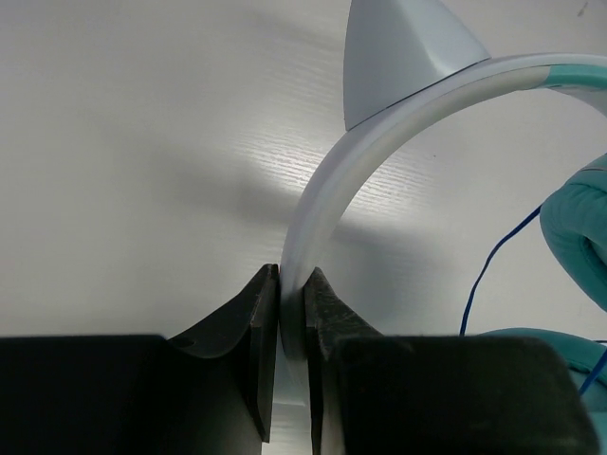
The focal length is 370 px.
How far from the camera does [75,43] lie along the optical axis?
0.217 metres

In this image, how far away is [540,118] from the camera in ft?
1.040

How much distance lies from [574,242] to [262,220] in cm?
16.9

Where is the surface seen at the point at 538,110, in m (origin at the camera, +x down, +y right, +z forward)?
(-0.106, 0.200, 0.317)

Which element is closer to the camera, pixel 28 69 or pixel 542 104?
pixel 28 69

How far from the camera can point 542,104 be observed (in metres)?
0.318

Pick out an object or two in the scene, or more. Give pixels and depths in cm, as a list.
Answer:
- white headband (327, 185): 11.6 cm

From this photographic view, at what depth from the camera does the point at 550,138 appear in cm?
31.9

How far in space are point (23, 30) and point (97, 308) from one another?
16.4 cm

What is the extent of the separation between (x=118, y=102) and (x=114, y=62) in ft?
0.082

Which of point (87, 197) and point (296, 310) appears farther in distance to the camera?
point (87, 197)

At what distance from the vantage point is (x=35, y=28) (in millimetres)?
211

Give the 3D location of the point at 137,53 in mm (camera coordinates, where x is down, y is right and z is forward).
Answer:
(-111, -104, 226)

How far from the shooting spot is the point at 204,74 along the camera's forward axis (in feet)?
0.780

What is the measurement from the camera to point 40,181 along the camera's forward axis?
209 millimetres

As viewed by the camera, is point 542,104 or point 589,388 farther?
point 542,104

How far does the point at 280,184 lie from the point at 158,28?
12.3cm

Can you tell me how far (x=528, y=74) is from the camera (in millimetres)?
105
